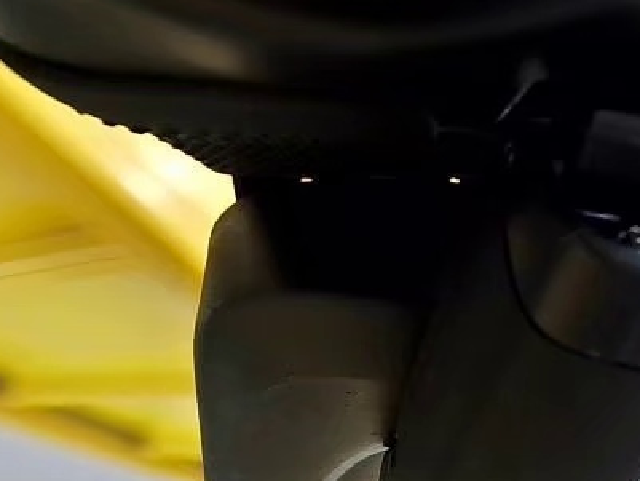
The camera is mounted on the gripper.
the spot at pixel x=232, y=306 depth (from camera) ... 0.083 meters
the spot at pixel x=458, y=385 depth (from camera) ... 0.067 meters
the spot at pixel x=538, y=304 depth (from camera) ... 0.057 meters
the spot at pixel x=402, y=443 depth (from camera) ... 0.079 meters
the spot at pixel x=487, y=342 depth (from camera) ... 0.062 meters
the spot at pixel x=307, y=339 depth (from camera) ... 0.081 meters
